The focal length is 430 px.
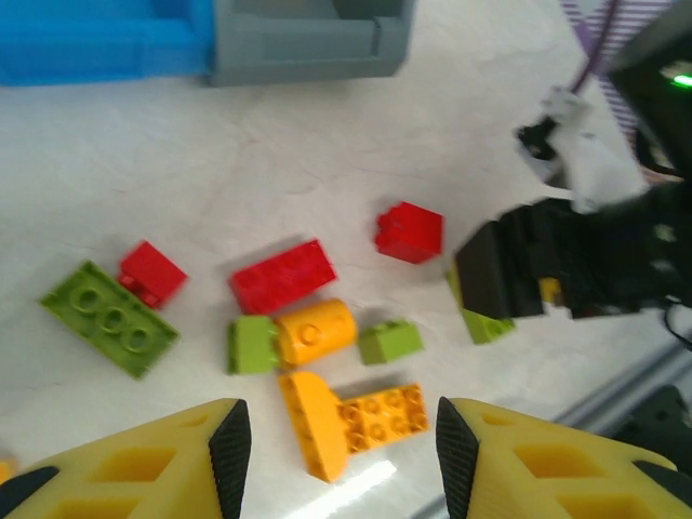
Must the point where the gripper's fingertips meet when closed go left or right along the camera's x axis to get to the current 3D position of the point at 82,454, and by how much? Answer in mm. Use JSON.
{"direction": "left", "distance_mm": 41}

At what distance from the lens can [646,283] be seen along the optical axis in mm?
210

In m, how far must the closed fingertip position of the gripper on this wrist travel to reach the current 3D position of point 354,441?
0.18

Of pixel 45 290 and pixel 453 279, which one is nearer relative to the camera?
pixel 45 290

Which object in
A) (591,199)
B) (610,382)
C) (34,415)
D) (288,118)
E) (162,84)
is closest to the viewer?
(34,415)

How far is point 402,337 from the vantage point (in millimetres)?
278

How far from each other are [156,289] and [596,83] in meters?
0.58

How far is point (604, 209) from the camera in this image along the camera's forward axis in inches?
9.16

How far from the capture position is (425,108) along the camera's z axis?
1.287 feet

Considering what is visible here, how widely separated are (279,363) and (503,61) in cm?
41.2

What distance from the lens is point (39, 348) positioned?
22.0 cm

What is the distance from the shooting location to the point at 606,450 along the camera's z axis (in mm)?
65

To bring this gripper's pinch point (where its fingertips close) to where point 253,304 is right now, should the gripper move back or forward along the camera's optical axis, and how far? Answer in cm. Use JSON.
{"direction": "forward", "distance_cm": 16.3}

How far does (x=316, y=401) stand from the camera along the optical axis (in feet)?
0.80

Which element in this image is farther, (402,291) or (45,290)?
(402,291)

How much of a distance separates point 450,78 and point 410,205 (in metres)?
0.19

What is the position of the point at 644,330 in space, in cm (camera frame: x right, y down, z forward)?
(31.9, 7.3, 43.9)

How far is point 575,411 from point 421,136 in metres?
0.28

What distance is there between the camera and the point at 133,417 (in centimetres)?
22.9

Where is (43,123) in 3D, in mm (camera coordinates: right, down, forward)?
(-177, -82, 252)

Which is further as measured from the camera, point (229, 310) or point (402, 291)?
point (402, 291)

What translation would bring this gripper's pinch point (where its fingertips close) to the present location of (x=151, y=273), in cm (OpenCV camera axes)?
(-10.1, -2.9, 13.2)

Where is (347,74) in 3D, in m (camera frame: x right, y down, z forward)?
(0.006, -0.141, 0.319)

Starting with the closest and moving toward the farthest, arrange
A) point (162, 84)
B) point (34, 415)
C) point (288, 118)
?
point (34, 415) < point (162, 84) < point (288, 118)

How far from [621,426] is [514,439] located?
1.315ft

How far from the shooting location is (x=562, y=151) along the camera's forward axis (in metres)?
0.25
